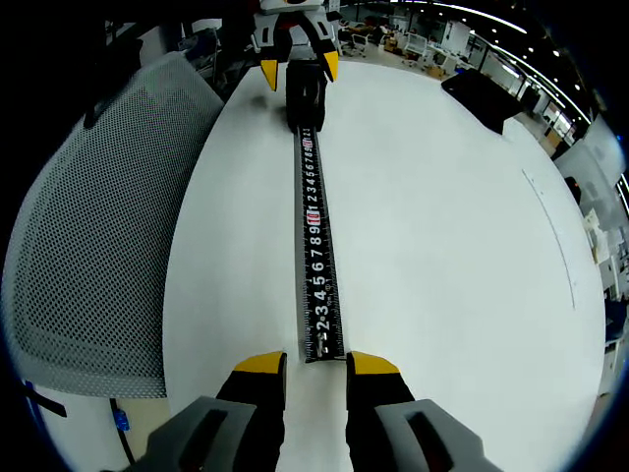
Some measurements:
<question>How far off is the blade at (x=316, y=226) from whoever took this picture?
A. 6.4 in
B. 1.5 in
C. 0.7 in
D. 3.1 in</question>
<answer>A</answer>
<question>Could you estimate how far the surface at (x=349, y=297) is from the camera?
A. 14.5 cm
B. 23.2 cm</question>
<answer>A</answer>
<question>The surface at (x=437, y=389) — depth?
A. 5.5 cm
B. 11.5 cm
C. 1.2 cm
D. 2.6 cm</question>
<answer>B</answer>
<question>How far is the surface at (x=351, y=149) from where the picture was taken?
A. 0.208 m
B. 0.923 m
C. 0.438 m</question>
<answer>A</answer>
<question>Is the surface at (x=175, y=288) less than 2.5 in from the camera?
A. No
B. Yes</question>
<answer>A</answer>
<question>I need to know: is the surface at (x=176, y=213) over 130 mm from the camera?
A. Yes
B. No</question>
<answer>A</answer>
